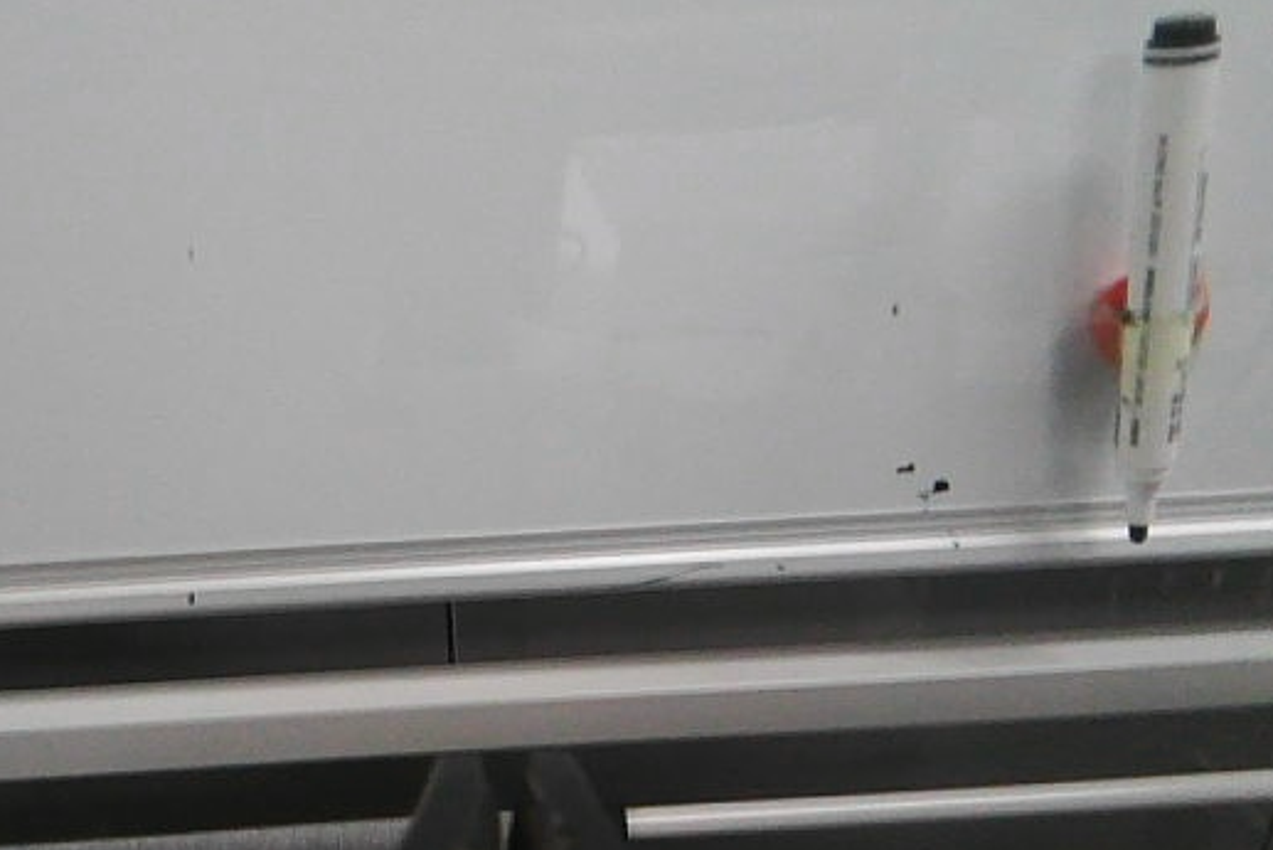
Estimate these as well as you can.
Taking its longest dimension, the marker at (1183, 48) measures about 0.131 m.
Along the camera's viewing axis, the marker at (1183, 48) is 0.264 m out.
